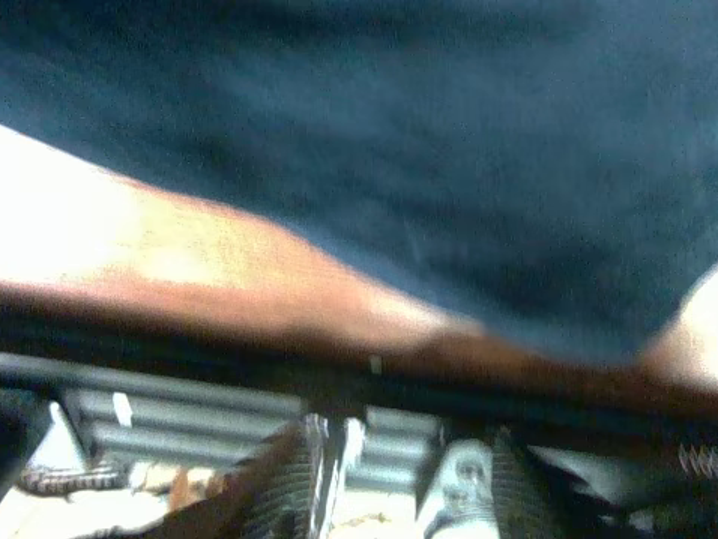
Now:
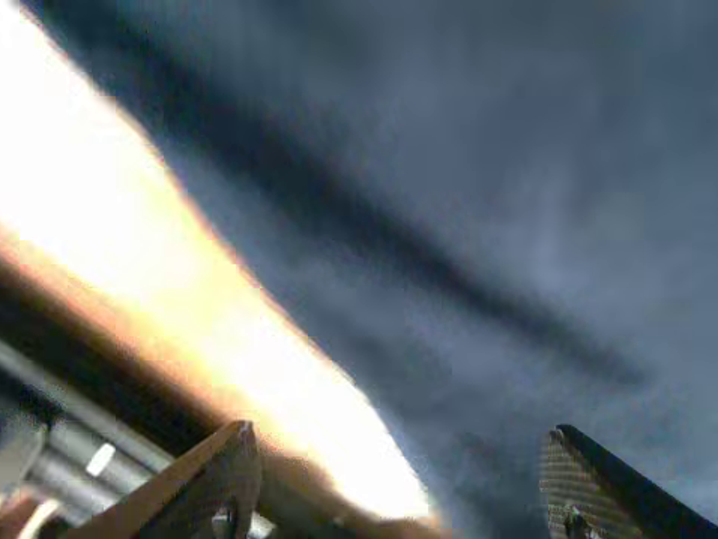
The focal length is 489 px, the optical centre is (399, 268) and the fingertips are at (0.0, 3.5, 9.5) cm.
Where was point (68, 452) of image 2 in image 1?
[95, 414]
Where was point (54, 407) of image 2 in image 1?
[53, 385]
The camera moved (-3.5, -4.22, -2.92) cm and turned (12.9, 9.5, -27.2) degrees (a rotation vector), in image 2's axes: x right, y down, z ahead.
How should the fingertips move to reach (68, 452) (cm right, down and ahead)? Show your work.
In image 1: (95, 414)
Lens distortion: small
With the camera's turn undone = (95, 414) rotated by (-12.9, -9.5, 27.2) degrees = (-127, 353)
Parallax in x = -127 - 68 = -195 px
Pixels from centre = -127 - 399 = -526 px
Depth = (focal length * move right - pixels from centre * move ahead) / parallax = (489 * (-3.5) - (-526) * (-2.92)) / (-195) = (-1711.5 - 1535.92) / (-195) = -3247.42 / (-195) = 16.7 cm
Right of the camera: about -11.5 cm
Down from the camera: about 6.4 cm
From the fingertips = (right, down, depth) - fingertips = (-11.5, 6.4, 16.7) - (0.0, 3.5, 9.5) = (-11.5, 2.9, 7.2) cm
Between the fingers? no
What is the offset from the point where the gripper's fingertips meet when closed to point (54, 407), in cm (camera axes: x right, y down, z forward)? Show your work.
In image 1: (53, 385)
Lens distortion: small
With the camera's turn undone = (53, 385) rotated by (-12.9, -9.5, 27.2) degrees = (-153, 298)
Parallax in x = -153 - 54 = -207 px
Pixels from centre = -153 - 399 = -552 px
Depth = (focal length * move right - pixels from centre * move ahead) / parallax = (489 * (-3.5) - (-552) * (-2.92)) / (-207) = (-1711.5 - 1611.84) / (-207) = -3323.34 / (-207) = 16.1 cm
Right of the camera = (x - centre x) * depth / focal length = (54 - 399) * 16.1 / 489 = -11.4 cm
Down from the camera = (y - centre y) * depth / focal length = (407 - 268) * 16.1 / 489 = 4.6 cm
From the fingertips = (right, down, depth) - fingertips = (-11.4, 4.6, 16.1) - (0.0, 3.5, 9.5) = (-11.4, 1.1, 6.6) cm
Between the fingers? no
